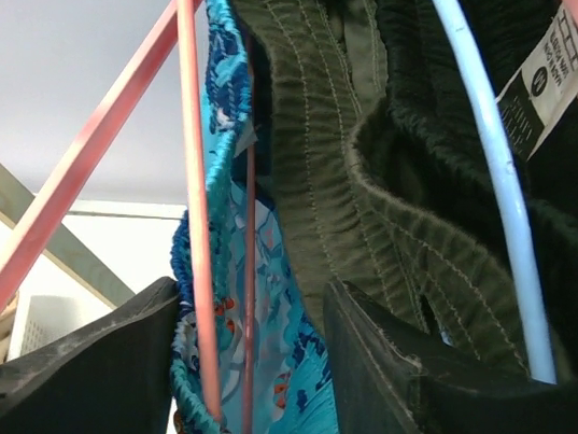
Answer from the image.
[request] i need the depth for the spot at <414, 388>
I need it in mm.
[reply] 67 mm, roughly.
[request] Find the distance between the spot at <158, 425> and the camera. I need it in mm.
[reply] Roughly 111 mm from the viewpoint.
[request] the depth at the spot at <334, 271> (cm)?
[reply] That's 15.9 cm.
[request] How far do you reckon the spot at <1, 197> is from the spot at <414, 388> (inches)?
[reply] About 10.9 in, straight-line.
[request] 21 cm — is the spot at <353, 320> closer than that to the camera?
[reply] yes
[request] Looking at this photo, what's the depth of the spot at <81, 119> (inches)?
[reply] Maybe 20.6 in.
